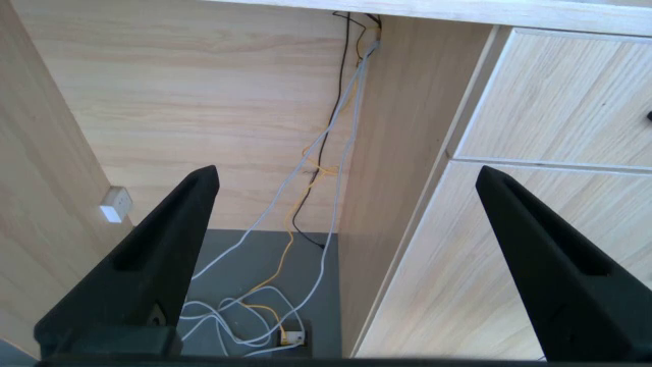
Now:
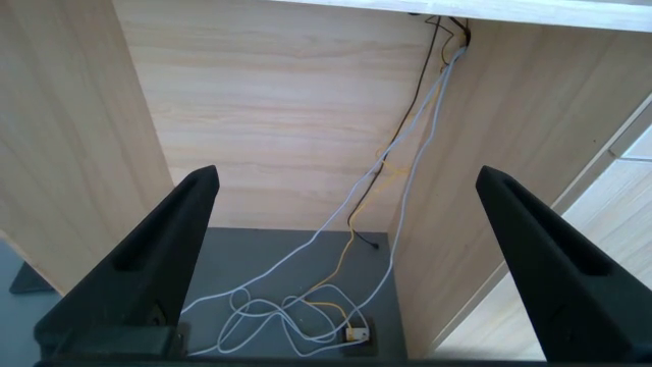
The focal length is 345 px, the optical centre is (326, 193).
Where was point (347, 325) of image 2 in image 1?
[280, 328]
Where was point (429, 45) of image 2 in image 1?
[345, 39]
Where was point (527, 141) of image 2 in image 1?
[405, 139]
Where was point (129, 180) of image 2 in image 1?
[40, 179]
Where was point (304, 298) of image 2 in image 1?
[241, 300]
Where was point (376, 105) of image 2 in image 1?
[301, 102]
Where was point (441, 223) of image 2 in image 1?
[361, 225]
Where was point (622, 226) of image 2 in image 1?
[482, 232]
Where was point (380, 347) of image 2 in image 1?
[315, 350]
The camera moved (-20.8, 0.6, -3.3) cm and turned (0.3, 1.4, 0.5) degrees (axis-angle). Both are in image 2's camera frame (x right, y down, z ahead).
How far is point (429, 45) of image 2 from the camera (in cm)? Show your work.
Same point in image 1: (345, 39)
Lens distortion: small
Corrected for the turn = (345, 39) rotated by (-0.3, -1.4, -0.5) degrees = (335, 41)
Disparity in x = 335 - 429 = -94 px
Pixels from centre = 335 - 326 = 9 px
Depth = (focal length × move right - pixels from centre × move ahead) / disparity = (345 × (-20.8) - 9 × (-3.3)) / (-94) = (-7176 - (-29.7)) / (-94) = -7146.3 / (-94) = 76.0 cm
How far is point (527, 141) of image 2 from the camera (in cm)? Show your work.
Same point in image 1: (405, 139)
Lens distortion: small
Corrected for the turn = (405, 139) rotated by (-0.3, -1.4, -0.5) degrees = (396, 140)
Disparity in x = 396 - 527 = -131 px
Pixels from centre = 396 - 326 = 70 px
Depth = (focal length × move right - pixels from centre × move ahead) / disparity = (345 × (-20.8) - 70 × (-3.3)) / (-131) = (-7176 - (-231)) / (-131) = -6945 / (-131) = 53.0 cm
